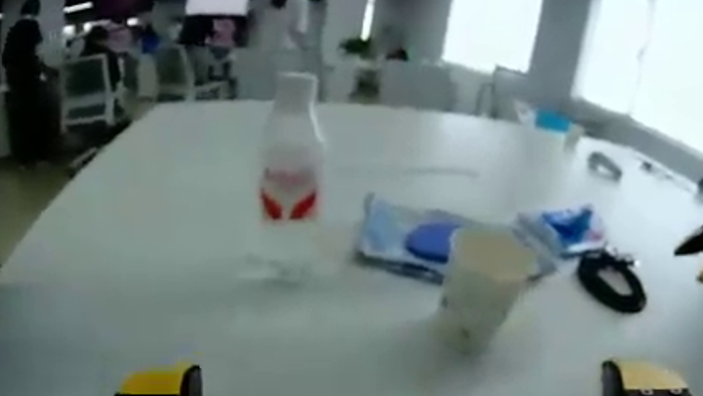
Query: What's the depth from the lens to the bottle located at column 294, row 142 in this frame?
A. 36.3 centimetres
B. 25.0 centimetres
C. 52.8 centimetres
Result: B
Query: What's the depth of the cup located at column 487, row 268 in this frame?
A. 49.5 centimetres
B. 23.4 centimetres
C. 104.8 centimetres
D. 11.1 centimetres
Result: B
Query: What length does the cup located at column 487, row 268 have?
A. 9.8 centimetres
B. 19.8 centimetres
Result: A
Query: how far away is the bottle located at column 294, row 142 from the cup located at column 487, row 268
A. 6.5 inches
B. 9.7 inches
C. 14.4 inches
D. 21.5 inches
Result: A
